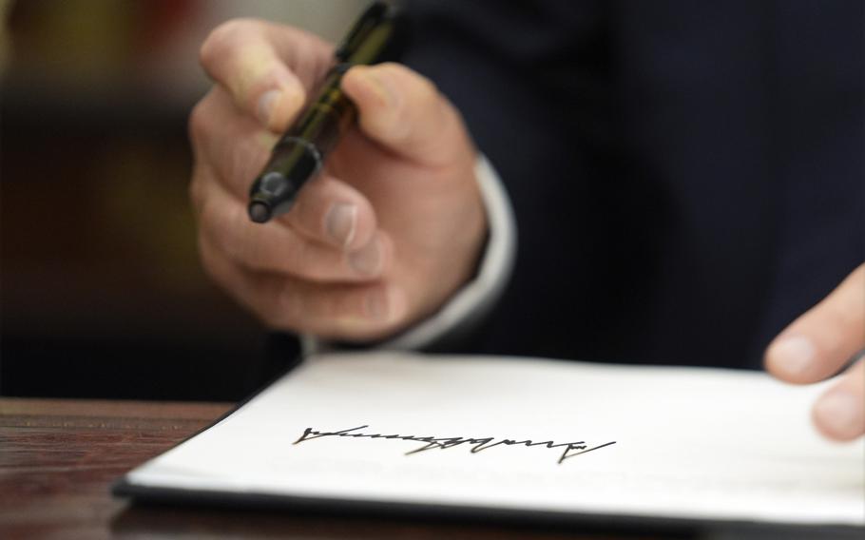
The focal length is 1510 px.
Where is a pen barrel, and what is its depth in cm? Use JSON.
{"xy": [305, 146], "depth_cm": 49.0}
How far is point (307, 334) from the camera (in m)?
0.60
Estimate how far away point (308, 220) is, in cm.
52.4
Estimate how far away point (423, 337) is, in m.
0.62
